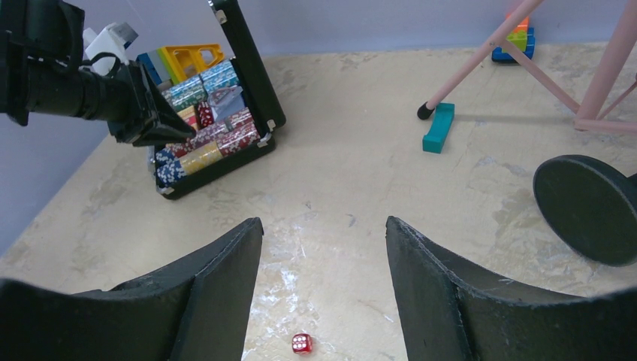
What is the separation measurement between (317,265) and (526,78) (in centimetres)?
41.6

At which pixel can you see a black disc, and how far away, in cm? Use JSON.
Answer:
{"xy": [590, 207], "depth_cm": 28.7}

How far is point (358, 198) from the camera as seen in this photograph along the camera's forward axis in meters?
0.450

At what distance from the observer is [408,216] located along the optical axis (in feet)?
1.355

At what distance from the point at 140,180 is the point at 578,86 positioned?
0.734 m

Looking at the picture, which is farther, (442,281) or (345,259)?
(345,259)

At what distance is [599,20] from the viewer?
0.495 metres

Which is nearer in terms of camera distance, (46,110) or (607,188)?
(607,188)

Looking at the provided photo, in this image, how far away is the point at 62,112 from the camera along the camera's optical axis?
0.366 meters

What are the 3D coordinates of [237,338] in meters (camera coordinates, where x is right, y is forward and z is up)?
(-0.029, 0.108, -0.051)

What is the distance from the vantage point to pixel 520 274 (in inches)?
13.33

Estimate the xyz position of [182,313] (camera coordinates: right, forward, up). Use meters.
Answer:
(-0.029, 0.066, -0.026)

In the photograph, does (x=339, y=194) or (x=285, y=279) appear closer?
(x=285, y=279)

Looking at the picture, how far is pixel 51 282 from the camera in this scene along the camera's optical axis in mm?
524

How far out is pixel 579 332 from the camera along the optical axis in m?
0.042

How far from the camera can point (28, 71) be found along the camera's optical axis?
1.054 ft

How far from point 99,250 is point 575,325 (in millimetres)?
643

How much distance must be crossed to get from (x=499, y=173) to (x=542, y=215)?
0.071 metres
